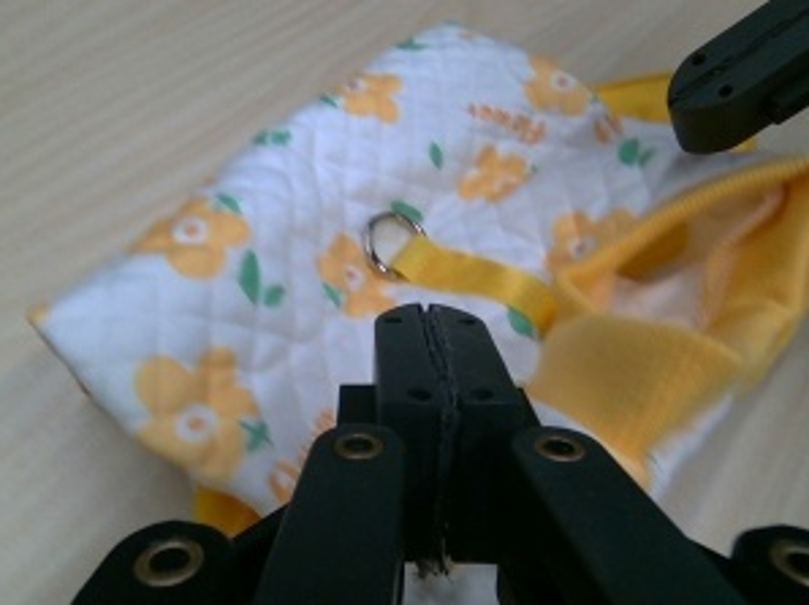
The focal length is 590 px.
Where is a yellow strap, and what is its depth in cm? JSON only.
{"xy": [443, 269], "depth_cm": 18.4}
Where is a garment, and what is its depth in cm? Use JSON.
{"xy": [264, 291], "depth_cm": 14.5}
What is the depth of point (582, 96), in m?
0.214
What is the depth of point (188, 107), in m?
0.220
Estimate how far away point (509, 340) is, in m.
0.174
